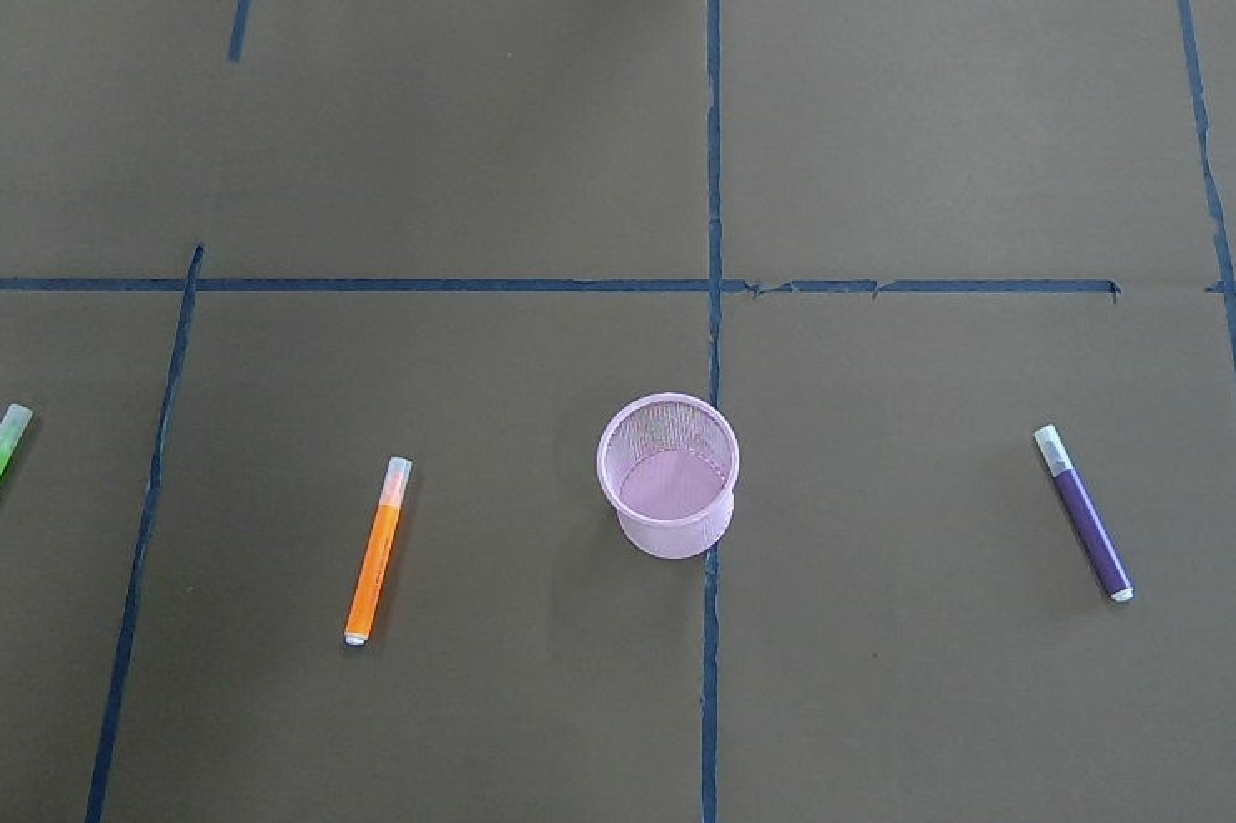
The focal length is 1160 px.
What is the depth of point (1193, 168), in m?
0.939
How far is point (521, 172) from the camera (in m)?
0.934
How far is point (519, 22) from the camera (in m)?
0.983
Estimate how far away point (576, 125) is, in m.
0.945
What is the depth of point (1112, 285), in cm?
89.9
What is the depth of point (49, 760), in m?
0.765
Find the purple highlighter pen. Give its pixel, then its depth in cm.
(1082, 512), 82.7 cm
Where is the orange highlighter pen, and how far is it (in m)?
(370, 582), 0.804 m
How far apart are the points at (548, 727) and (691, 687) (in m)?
0.099
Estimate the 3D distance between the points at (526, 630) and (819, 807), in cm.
23.0
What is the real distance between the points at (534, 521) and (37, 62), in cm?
59.4
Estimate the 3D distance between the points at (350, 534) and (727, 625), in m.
0.275
